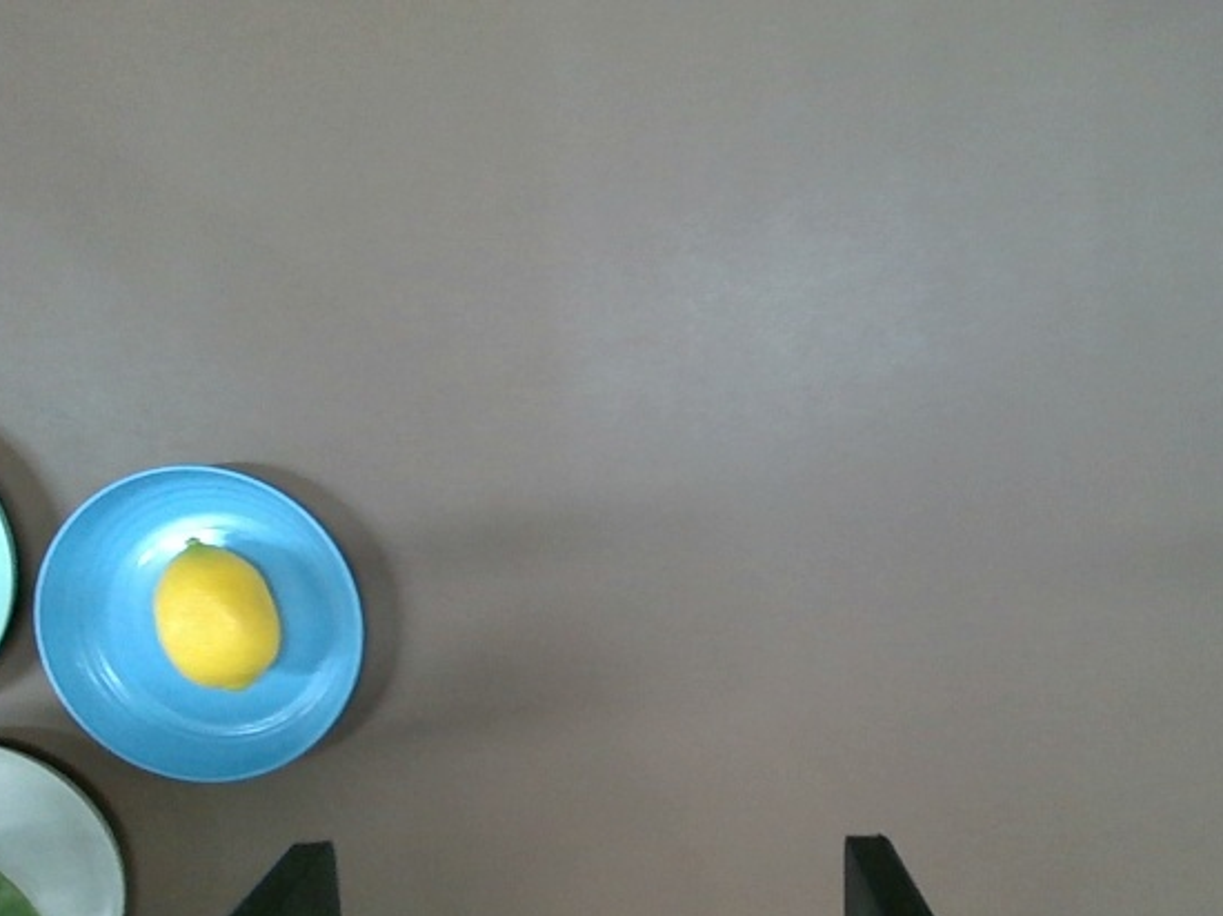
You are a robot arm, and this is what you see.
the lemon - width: 79 millimeters.
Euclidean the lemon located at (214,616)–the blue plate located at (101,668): 121 millimeters.
